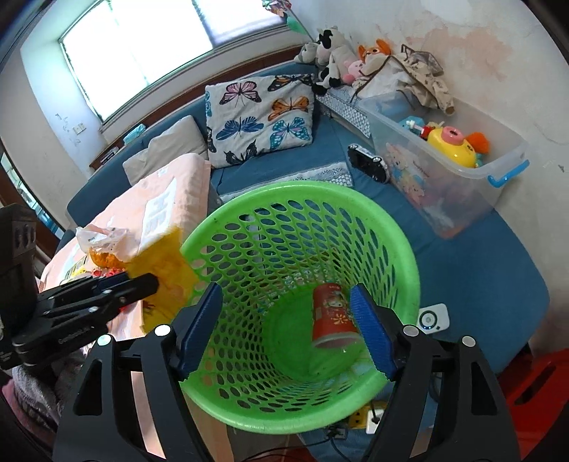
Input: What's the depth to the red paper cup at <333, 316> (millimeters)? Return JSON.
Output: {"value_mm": 314}
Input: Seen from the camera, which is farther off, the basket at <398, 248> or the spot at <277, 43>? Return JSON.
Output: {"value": "spot at <277, 43>"}
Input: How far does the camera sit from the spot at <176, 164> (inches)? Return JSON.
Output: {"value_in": 20.0}
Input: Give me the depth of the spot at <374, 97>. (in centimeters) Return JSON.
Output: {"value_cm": 56.0}
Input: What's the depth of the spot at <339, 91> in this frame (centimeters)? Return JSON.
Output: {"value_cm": 86.6}
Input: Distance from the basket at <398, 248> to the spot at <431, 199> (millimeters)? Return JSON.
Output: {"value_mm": 371}
